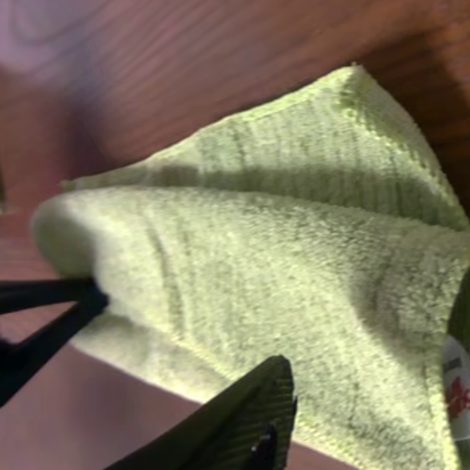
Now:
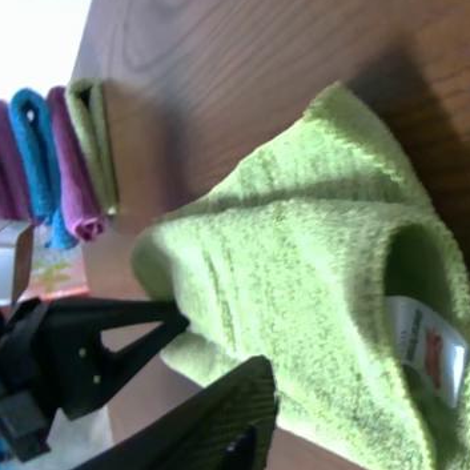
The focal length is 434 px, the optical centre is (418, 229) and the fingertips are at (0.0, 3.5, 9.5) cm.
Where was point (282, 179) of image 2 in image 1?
[258, 154]
